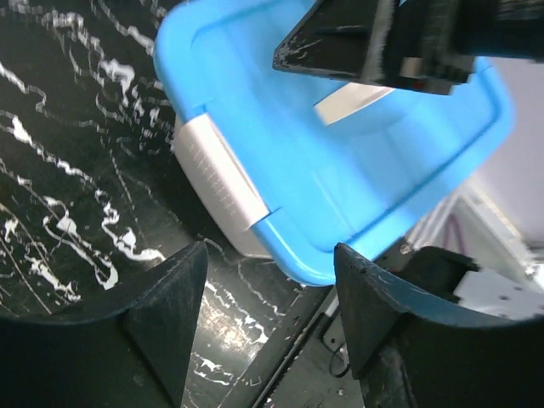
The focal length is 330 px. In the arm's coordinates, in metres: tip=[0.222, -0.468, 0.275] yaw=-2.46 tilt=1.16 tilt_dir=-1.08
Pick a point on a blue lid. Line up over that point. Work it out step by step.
Blue lid: at (354, 180)
Going straight down, the gripper lands at: (182, 274)
Gap right in the image ≈ 0.102 m
Gap up in the image ≈ 0.069 m
Image right, in the arm's axes = (cos(yaw), sin(yaw)) = (cos(-2.46), sin(-2.46)) = (-0.777, -0.630)
Image up, in the arm's axes = (-sin(yaw), cos(yaw)) = (0.630, -0.777)
Move = gap right × image right + gap up × image up = 0.102 × (-0.777, -0.630) + 0.069 × (0.630, -0.777) = (-0.036, -0.118) m
New position = tip + move = (0.222, -0.468) + (-0.036, -0.118) = (0.186, -0.586) m
Length of the move = √((-0.036)² + (-0.118)²) = 0.123 m
Lined up before moving (within 0.02 m)? 0.123 ≥ 0.02, so no
